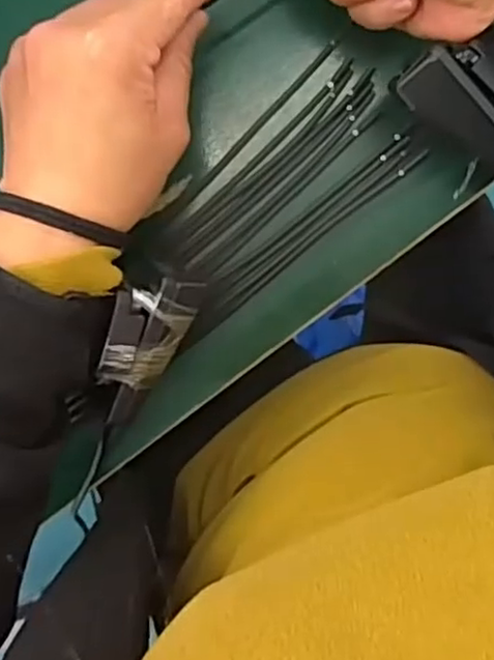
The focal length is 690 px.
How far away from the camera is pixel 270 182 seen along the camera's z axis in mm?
366

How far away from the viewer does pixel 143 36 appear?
0.262 meters

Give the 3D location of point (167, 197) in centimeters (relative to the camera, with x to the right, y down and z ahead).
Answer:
(-4.1, -7.1, 36.7)

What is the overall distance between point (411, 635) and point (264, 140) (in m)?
0.258

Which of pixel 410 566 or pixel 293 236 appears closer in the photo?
pixel 410 566

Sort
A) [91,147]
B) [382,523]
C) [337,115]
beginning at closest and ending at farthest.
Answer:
1. [382,523]
2. [91,147]
3. [337,115]

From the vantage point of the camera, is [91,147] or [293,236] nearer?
[91,147]

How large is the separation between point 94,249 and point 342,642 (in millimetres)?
170

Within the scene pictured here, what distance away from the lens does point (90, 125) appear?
0.263 m

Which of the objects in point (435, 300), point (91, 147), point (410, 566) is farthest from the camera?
point (435, 300)

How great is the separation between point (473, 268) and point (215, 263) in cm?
30.8

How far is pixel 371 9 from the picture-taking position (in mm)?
303

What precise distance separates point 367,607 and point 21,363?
0.152 metres

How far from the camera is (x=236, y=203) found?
36.7 cm

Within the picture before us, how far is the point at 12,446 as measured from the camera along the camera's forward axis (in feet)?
0.901

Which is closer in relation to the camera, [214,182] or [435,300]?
[214,182]

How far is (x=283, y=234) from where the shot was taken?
1.210 ft

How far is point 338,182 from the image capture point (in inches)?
14.31

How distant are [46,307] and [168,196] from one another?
0.121 metres

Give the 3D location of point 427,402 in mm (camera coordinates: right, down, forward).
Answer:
(90, 35, 340)

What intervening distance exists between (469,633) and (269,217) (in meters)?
0.242

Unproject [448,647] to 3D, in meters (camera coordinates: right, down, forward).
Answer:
(0.051, 0.078, 0.173)

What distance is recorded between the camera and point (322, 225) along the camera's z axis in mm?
369
